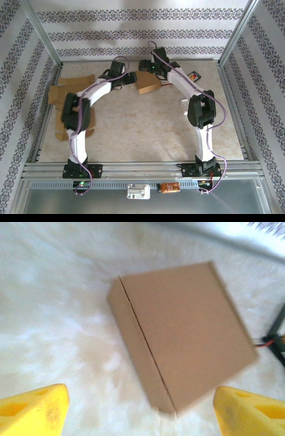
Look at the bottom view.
Q1. Can you confirm the jaws are lined up with the closed brown box @ column 187, row 333 to within 4 cm?
A1. No

Q2. What is the remaining forward travel for the fingers to reach the closed brown box @ column 187, row 333?
A2. Something like 10.8 cm.

